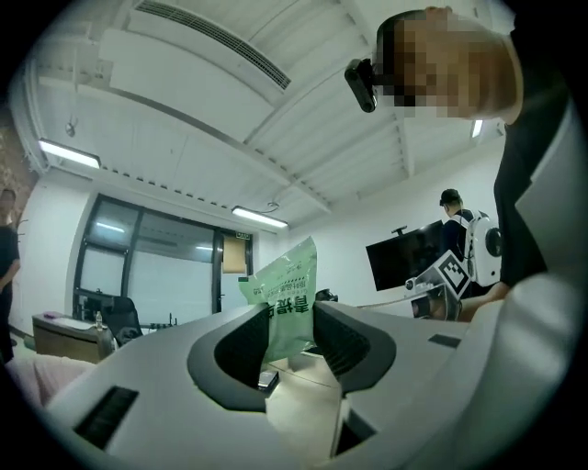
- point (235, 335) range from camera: 6.6 centimetres
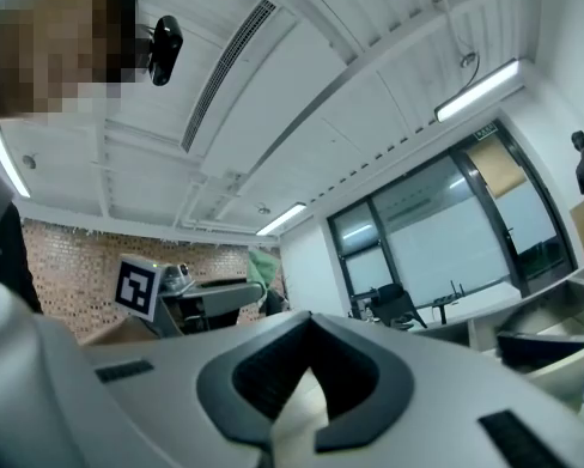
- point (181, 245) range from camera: 333.4 centimetres
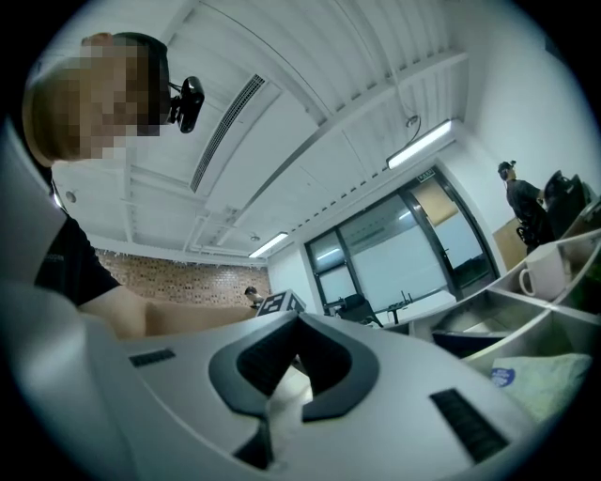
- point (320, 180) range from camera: 231.0 centimetres
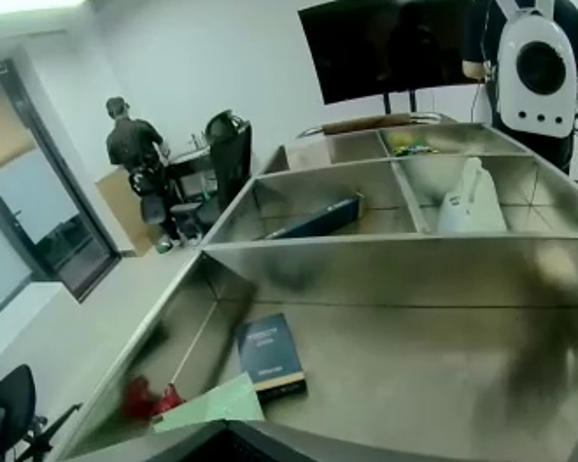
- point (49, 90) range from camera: 191.1 centimetres
